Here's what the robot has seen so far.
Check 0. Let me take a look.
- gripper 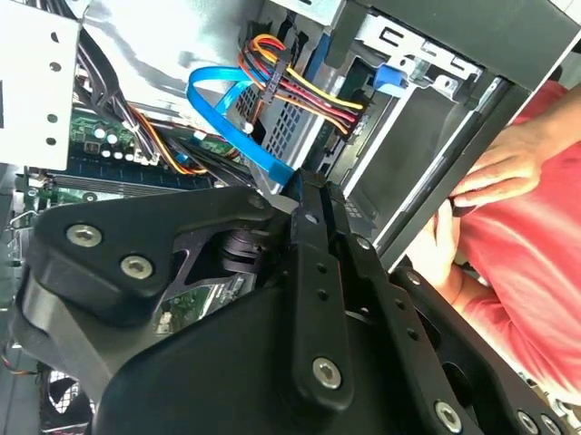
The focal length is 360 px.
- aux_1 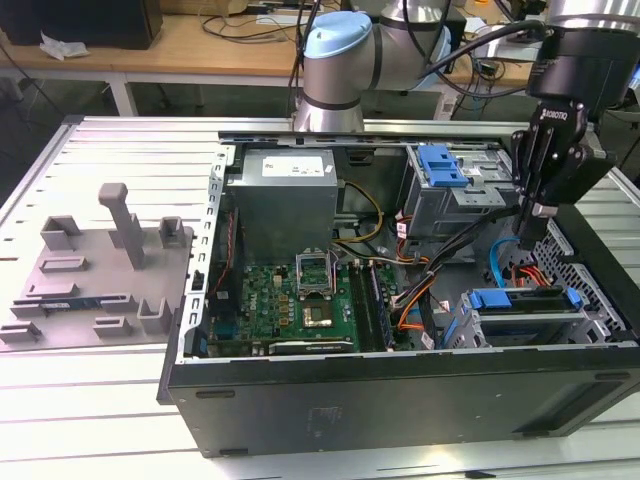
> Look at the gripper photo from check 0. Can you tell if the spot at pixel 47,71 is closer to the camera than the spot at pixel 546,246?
Yes.
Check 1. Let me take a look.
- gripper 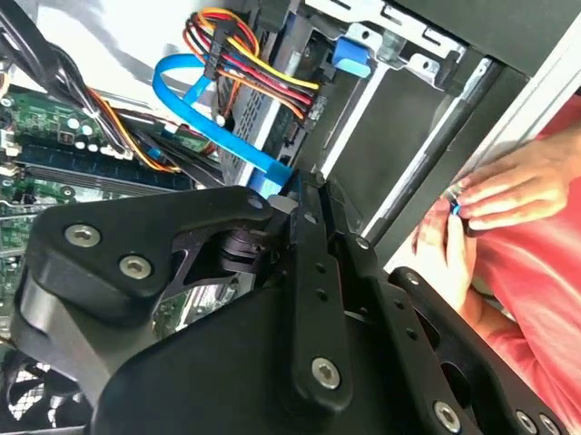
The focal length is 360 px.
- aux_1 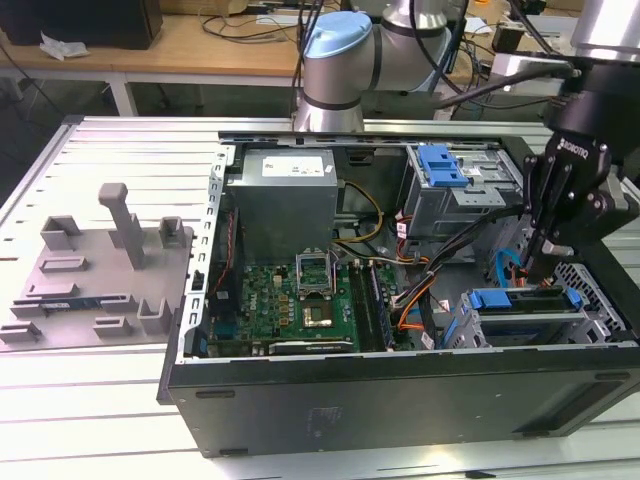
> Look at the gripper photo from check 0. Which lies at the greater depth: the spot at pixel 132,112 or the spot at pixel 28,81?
The spot at pixel 132,112 is deeper.
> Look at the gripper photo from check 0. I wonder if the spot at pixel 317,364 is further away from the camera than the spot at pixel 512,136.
No.
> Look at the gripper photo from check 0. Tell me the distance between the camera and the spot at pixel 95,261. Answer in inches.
It's 2.6 inches away.
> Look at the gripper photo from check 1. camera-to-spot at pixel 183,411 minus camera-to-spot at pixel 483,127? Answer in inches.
-4.9 inches, approximately.
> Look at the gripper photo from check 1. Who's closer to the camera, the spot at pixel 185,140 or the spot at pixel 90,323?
Pretty sure it's the spot at pixel 90,323.
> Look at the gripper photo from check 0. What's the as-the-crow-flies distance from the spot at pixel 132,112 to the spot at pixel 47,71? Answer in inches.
Somewhere around 4.4 inches.
